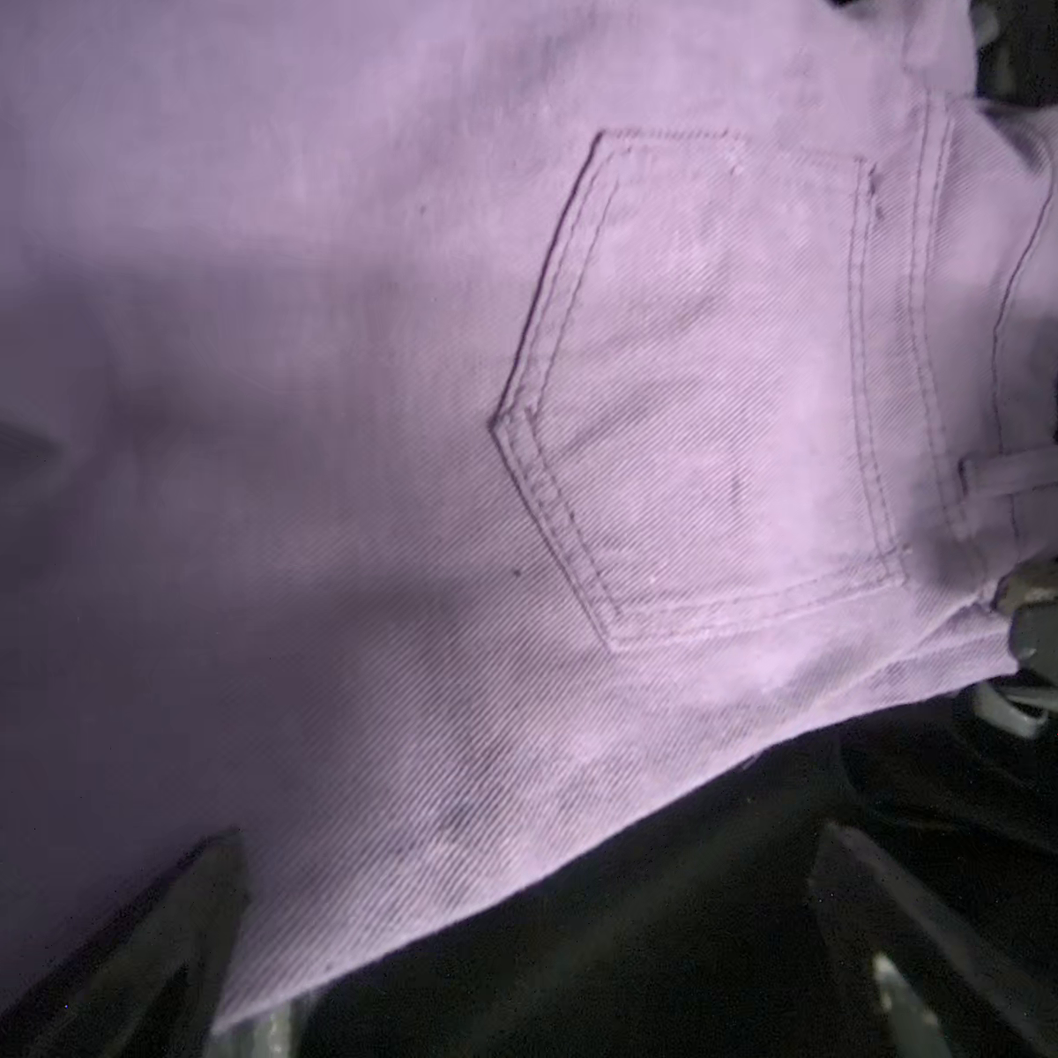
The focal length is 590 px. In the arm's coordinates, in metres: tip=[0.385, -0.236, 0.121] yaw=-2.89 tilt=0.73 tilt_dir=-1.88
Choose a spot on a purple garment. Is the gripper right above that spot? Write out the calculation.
Purple garment: pixel (454, 372)
Spot straight below the gripper: (469, 824)
Gap right in the picture ≈ -0.005 m
Gap up in the picture ≈ 0.085 m
Picture right, in the arm's axes = (cos(yaw), sin(yaw)) = (cos(-2.89), sin(-2.89)) = (-0.969, -0.249)
Picture up, in the arm's axes = (-sin(yaw), cos(yaw)) = (0.249, -0.969)
Move = gap right × picture right + gap up × picture up = -0.005 × (-0.969, -0.249) + 0.085 × (0.249, -0.969) = (0.026, -0.081) m
New position = tip + move = (0.385, -0.236) + (0.026, -0.081) = (0.411, -0.317) m
Length of the move = √(0.026² + (-0.081)²) = 0.085 m
Lined up (within 0.02 m)? 0.085 ≥ 0.02, so no
